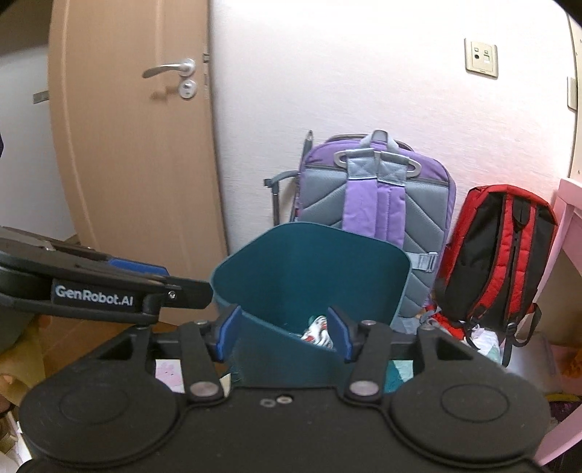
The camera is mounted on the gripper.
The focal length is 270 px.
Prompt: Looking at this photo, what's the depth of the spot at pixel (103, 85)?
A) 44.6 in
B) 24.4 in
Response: B

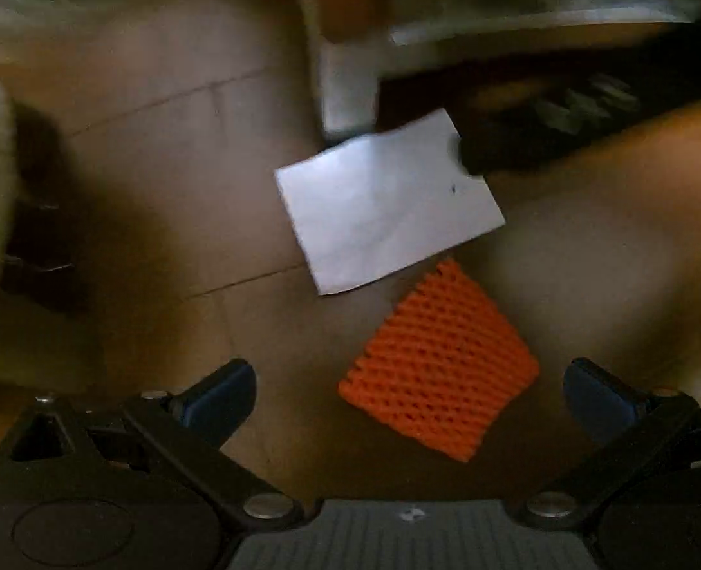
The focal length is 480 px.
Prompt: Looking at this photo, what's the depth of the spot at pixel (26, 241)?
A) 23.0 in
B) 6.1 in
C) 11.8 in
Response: C

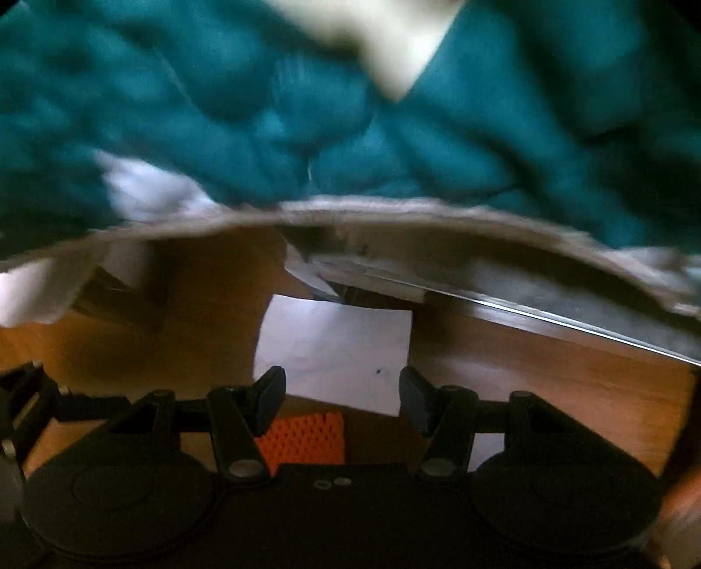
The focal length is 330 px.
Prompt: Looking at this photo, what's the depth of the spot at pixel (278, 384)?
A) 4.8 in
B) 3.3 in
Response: A

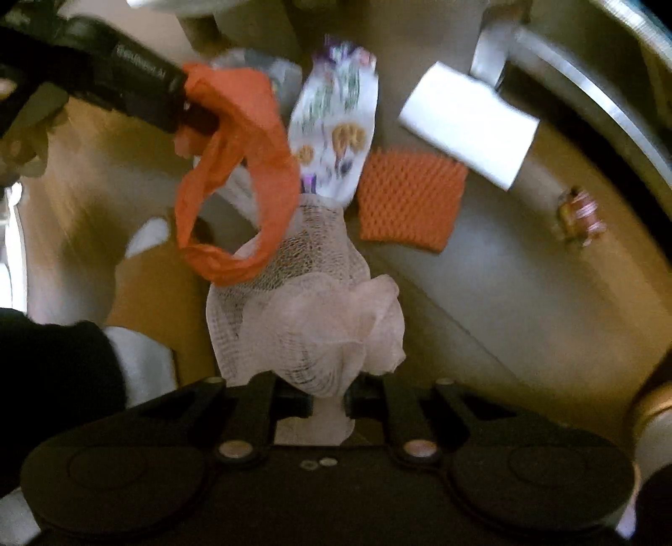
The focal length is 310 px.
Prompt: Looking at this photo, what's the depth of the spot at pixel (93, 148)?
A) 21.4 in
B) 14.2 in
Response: B

